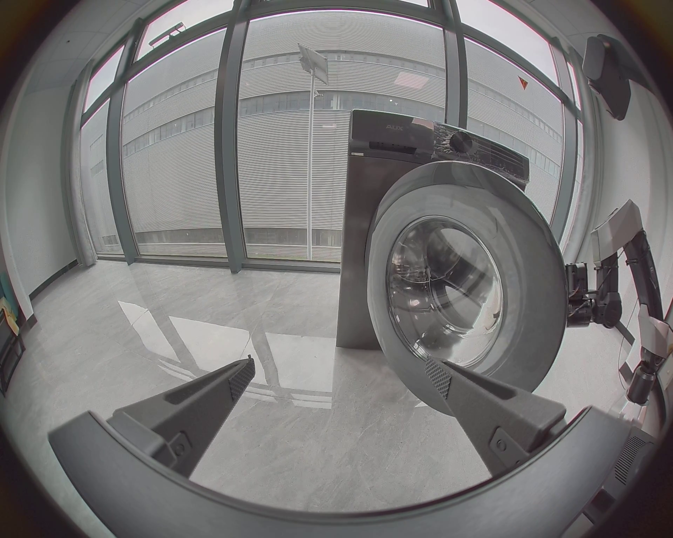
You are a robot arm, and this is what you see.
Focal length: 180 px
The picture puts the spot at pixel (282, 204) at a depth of 120 centimetres.
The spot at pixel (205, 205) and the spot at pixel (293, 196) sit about 71 centimetres from each other.
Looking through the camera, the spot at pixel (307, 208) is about 121 centimetres away.
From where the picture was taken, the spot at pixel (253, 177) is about 112 centimetres away.
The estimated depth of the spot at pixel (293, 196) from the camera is 118 centimetres.
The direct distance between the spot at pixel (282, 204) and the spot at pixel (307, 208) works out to 18 centimetres.
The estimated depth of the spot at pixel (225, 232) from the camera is 116 centimetres.
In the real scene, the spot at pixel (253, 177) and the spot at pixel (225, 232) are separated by 43 centimetres, point to point.
